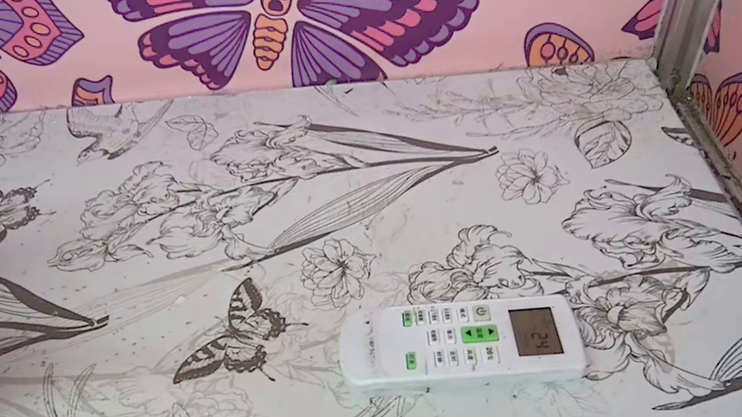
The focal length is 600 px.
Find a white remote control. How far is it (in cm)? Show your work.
Position in the image: (439, 343)
Endpoints: (341, 350), (579, 336)
Apparent size = sqrt((579 - 341)**2 + (350 - 336)**2) = 238 px
Physical size ~ 14.6 cm
Depth = focal length * physical size / apparent size = 600 * 14.6 / 238 = 36.8 cm
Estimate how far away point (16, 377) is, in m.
0.40
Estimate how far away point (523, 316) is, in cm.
37.6
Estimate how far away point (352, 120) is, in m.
0.56
